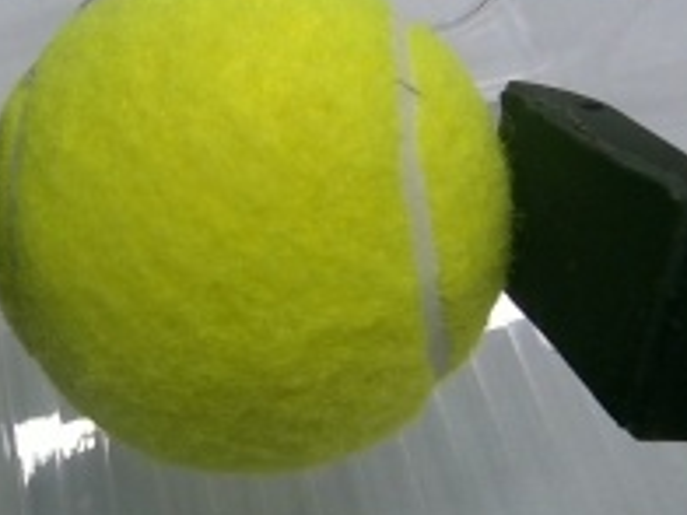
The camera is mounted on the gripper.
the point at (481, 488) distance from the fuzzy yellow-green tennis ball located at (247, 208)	12.1 centimetres
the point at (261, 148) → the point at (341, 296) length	1.5 centimetres
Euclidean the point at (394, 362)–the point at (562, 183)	3.6 centimetres
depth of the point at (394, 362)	7.6 centimetres
